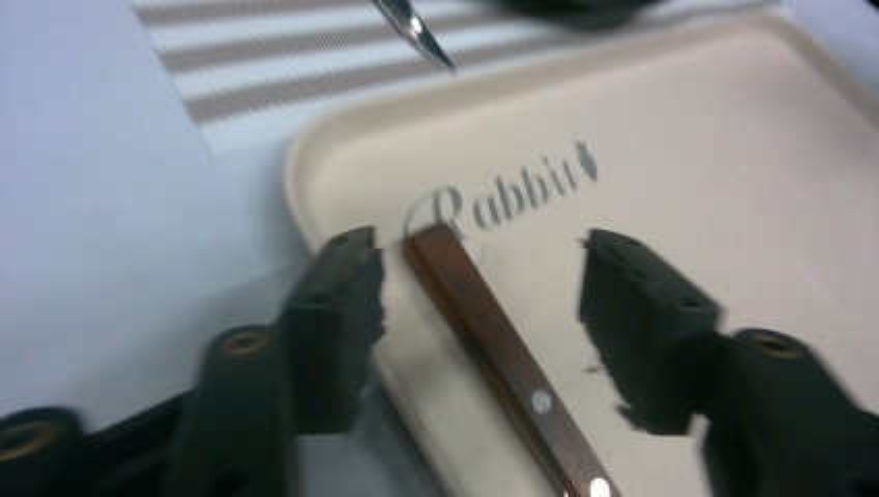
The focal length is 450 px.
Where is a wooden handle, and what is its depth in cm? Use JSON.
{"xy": [440, 264], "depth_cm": 13.7}
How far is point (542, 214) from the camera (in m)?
0.171
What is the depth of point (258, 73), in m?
0.163
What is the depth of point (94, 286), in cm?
11.5
